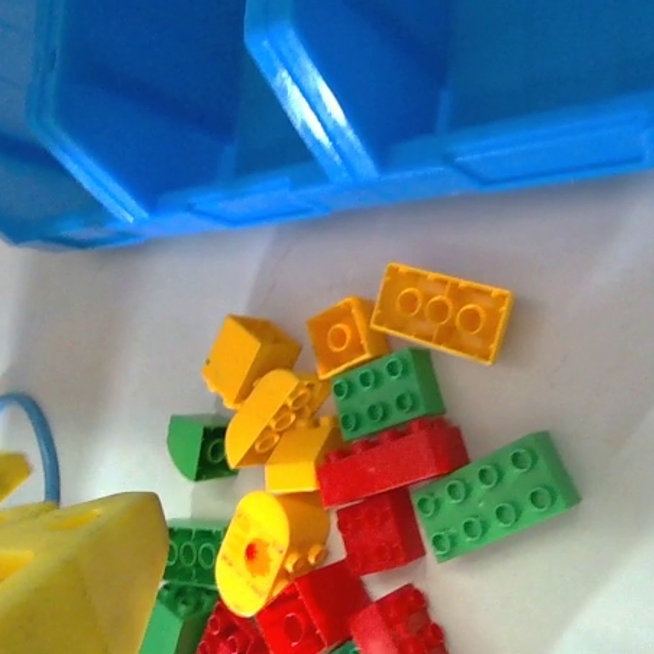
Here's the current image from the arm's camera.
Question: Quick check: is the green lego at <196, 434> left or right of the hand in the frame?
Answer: left

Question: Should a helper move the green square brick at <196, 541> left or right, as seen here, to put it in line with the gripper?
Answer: right

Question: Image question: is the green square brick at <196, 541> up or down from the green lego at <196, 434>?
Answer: down

